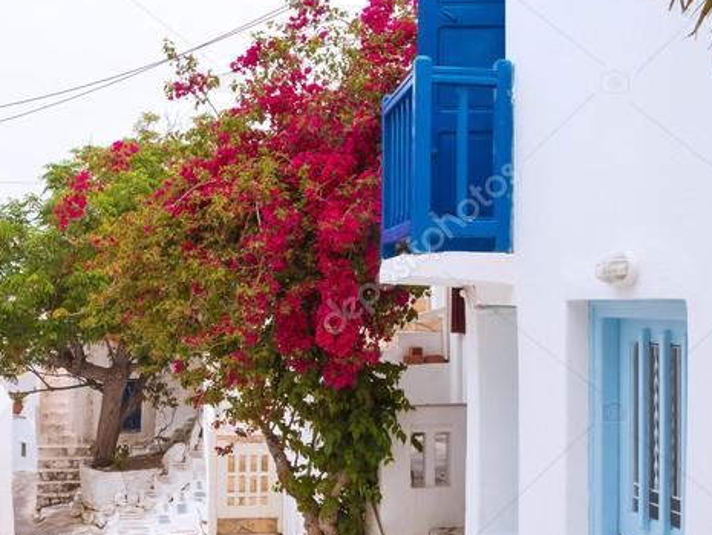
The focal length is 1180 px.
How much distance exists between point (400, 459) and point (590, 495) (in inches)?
171

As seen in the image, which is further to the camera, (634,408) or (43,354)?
(43,354)

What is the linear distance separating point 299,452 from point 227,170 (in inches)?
98.3

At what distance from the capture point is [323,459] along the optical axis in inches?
381

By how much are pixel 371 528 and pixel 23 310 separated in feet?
38.7

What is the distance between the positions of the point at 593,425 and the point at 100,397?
21.4 m

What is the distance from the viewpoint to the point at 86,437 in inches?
1000

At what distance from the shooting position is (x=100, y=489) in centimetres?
2065

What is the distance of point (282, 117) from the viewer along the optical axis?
910 cm

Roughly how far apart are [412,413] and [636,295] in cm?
513

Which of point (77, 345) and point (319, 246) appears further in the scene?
point (77, 345)

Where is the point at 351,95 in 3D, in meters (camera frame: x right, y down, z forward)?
(-0.04, -1.26, 8.83)

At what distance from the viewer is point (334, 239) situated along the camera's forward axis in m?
8.41

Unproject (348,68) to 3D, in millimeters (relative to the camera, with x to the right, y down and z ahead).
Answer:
(-60, -1499, 9024)

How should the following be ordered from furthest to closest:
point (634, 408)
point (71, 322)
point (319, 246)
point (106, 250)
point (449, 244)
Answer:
point (71, 322), point (106, 250), point (319, 246), point (449, 244), point (634, 408)

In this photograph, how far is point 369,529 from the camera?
9851 millimetres

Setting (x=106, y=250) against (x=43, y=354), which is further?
(x=43, y=354)

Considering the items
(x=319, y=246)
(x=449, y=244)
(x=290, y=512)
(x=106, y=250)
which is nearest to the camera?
(x=449, y=244)

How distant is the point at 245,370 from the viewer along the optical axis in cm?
939

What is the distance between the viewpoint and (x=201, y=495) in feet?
64.5

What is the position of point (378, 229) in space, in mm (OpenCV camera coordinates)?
(165, -275, 8624)

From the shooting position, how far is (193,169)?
9436mm

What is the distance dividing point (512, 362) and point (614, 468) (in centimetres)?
217
